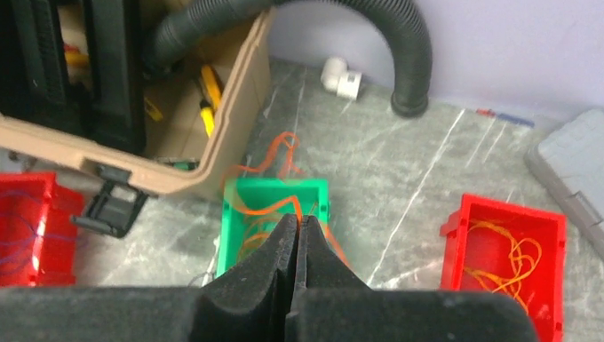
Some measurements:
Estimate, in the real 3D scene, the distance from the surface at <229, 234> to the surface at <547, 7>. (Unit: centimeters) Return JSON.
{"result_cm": 41.2}
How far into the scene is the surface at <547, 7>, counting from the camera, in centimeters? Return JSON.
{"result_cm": 38.1}
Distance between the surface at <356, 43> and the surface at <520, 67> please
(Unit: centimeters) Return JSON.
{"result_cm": 21.1}
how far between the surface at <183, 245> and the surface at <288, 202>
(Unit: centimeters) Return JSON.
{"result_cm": 15.2}
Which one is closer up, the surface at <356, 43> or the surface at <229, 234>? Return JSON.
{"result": "surface at <229, 234>"}
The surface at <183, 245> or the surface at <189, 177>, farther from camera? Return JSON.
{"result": "surface at <183, 245>"}
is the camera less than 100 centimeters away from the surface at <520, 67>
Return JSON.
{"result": true}
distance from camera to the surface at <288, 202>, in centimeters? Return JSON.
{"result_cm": 49.7}
